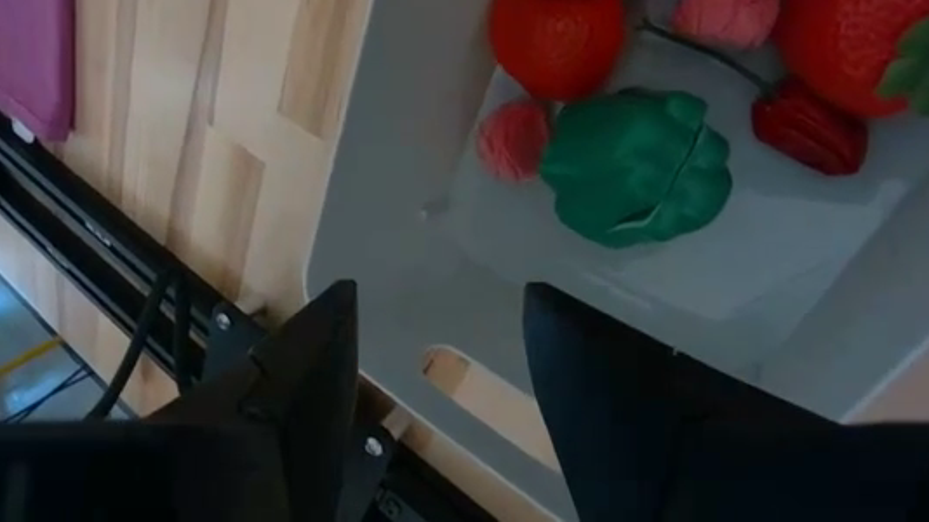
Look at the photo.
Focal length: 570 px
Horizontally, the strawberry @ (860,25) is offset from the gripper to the right.
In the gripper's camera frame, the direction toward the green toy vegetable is up.
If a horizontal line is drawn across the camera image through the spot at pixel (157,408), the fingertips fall above it.
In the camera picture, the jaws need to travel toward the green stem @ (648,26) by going up.
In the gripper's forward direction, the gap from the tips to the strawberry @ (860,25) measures 0.034 m.
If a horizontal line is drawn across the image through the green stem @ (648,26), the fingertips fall below it.
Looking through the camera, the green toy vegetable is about 0.144 m away.
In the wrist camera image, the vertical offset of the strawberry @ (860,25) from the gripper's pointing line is 0.052 m up.
